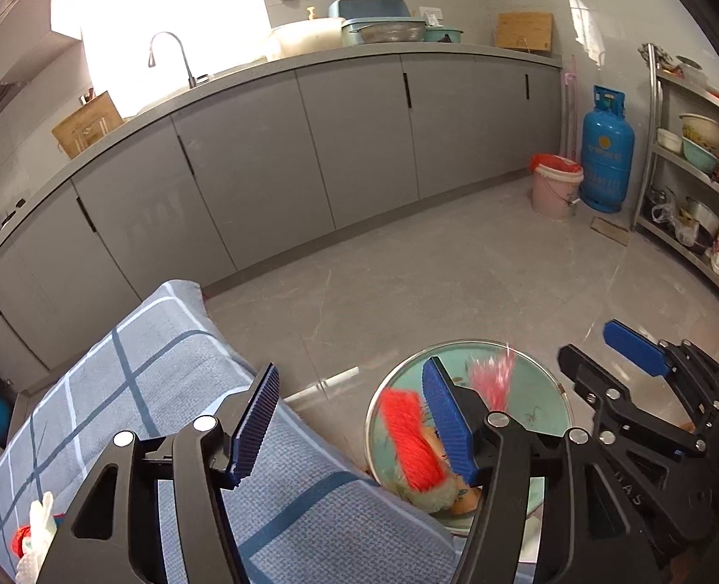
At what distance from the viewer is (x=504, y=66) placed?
3.213 ft

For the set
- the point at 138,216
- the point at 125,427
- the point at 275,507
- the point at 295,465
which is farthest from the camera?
the point at 138,216

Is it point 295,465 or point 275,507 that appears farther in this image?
point 295,465

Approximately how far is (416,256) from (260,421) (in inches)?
41.50

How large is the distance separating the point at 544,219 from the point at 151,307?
145.8 centimetres

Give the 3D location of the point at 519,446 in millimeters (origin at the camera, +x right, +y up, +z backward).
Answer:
(43, -41, -62)

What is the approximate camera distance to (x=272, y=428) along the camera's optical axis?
7.13 inches

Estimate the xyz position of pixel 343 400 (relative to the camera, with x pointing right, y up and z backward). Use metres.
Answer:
(-0.040, -0.281, -0.727)

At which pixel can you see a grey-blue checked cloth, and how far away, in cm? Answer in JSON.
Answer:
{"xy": [161, 374], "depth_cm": 22.4}

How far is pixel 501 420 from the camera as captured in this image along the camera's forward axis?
7.2 centimetres

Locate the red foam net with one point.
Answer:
[407, 443]

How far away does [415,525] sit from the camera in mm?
131

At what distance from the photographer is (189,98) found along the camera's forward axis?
63.9 cm

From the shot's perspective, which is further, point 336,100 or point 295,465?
point 336,100

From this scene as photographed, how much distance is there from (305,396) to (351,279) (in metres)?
0.466

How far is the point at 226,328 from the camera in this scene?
0.985 m

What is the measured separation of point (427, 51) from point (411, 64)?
0.318ft

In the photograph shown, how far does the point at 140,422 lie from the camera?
0.185m

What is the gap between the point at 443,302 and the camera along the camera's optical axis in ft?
2.992
